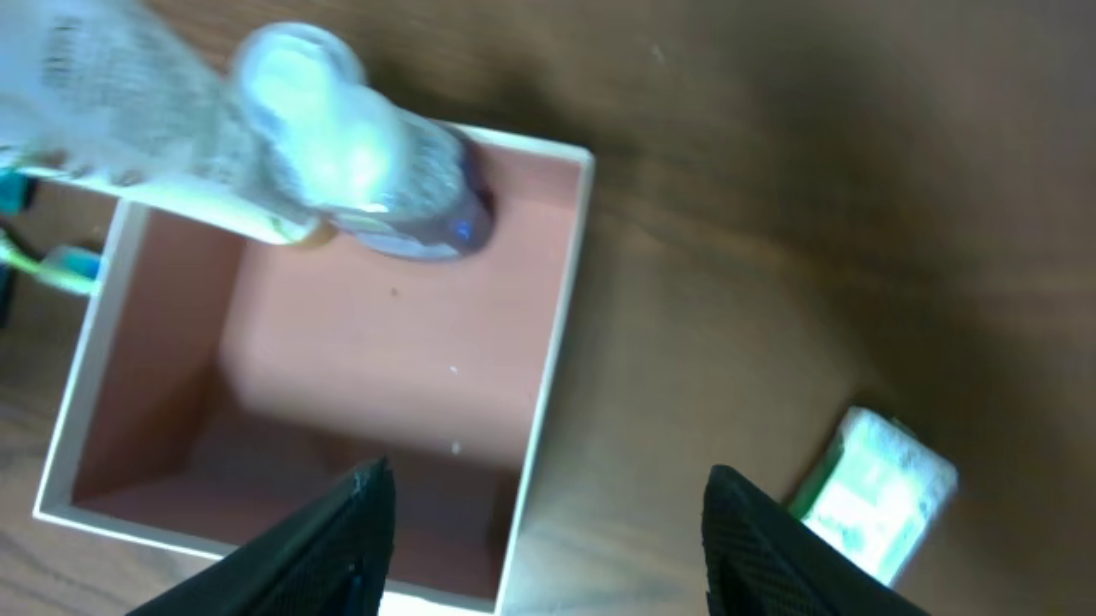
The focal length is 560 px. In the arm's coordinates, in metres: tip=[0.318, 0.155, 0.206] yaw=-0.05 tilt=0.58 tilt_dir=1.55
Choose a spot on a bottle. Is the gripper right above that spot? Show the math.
Bottle: pixel (124, 125)
Spot straight below the gripper: (550, 428)
Gap right in the picture ≈ -0.131 m
Gap up in the picture ≈ 0.101 m
Picture right, in the arm's axes = (cos(yaw), sin(yaw)) = (cos(-0.05), sin(-0.05)) = (0.999, -0.050)
Picture up, in the arm's axes = (-sin(yaw), cos(yaw)) = (0.050, 0.999)
Move = gap right × picture right + gap up × picture up = -0.131 × (0.999, -0.050) + 0.101 × (0.050, 0.999) = (-0.126, 0.107) m
New position = tip + move = (0.318, 0.155) + (-0.126, 0.107) = (0.192, 0.262) m
Length of the move = √((-0.126)² + 0.107²) = 0.165 m
Lined up (within 0.02 m)? 0.165 ≥ 0.02, so no
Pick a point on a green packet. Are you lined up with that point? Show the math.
Green packet: pixel (877, 488)
Spot straight below the gripper: (550, 428)
Gap right in the picture ≈ 0.164 m
Gap up in the picture ≈ -0.026 m
Picture right, in the arm's axes = (cos(yaw), sin(yaw)) = (cos(-0.05), sin(-0.05)) = (0.999, -0.050)
Picture up, in the arm's axes = (-sin(yaw), cos(yaw)) = (0.050, 0.999)
Move = gap right × picture right + gap up × picture up = 0.164 × (0.999, -0.050) + (-0.026) × (0.050, 0.999) = (0.163, -0.034) m
New position = tip + move = (0.318, 0.155) + (0.163, -0.034) = (0.481, 0.121) m
Length of the move = √(0.163² + (-0.034)²) = 0.167 m
Lined up (within 0.02 m)? 0.167 ≥ 0.02, so no
